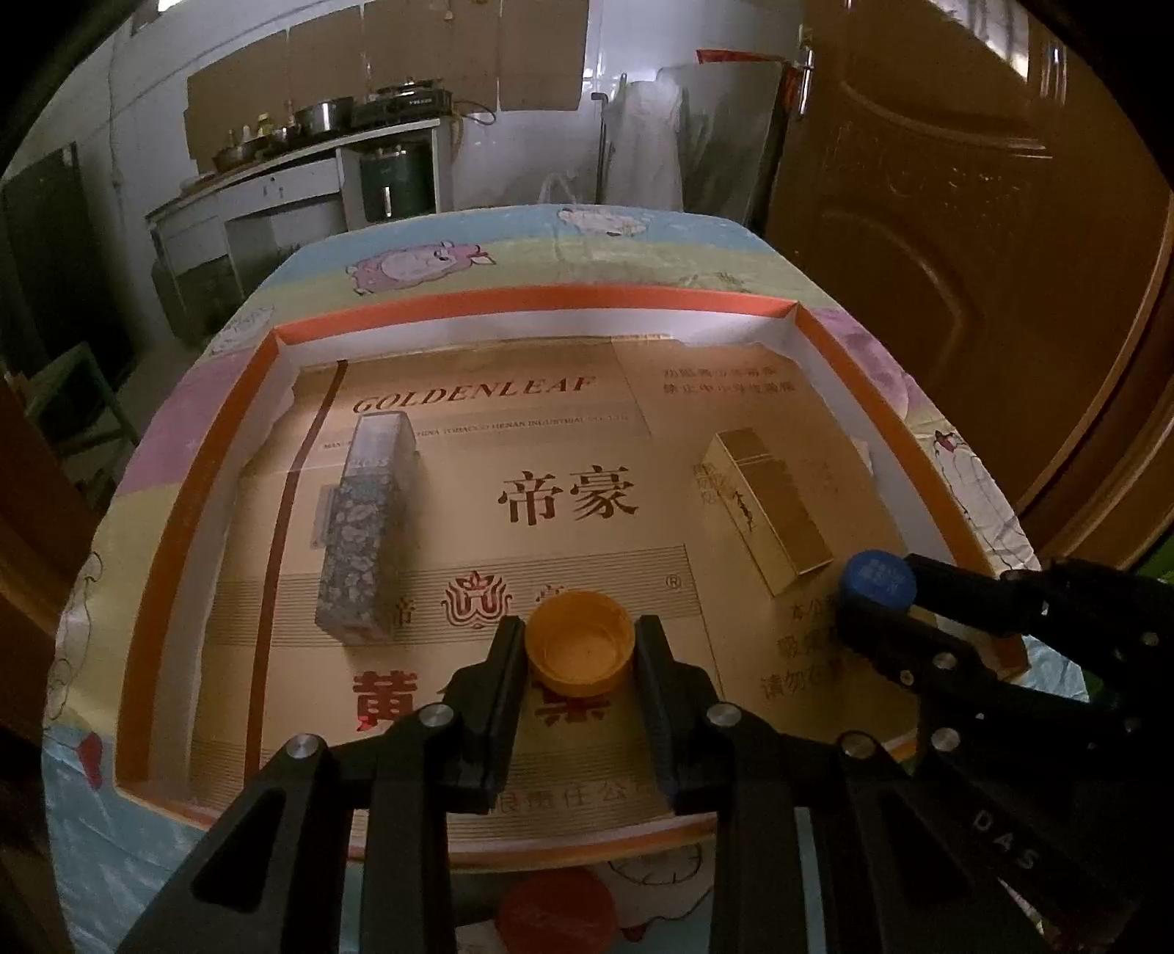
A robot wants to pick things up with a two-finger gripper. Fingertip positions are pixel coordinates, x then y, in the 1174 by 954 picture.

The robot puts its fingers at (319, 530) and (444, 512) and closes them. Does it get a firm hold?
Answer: Yes

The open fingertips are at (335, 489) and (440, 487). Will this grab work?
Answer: Yes

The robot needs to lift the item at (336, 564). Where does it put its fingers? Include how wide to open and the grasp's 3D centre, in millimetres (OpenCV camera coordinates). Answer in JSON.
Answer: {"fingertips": [[324, 530], [434, 527]], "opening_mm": 43, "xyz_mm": [-71, 5, 144]}

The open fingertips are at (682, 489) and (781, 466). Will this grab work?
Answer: Yes

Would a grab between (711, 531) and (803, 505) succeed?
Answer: Yes

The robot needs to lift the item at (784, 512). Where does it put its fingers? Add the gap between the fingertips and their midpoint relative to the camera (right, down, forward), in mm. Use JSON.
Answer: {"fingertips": [[685, 539], [814, 492]], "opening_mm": 63, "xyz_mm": [64, 0, 156]}

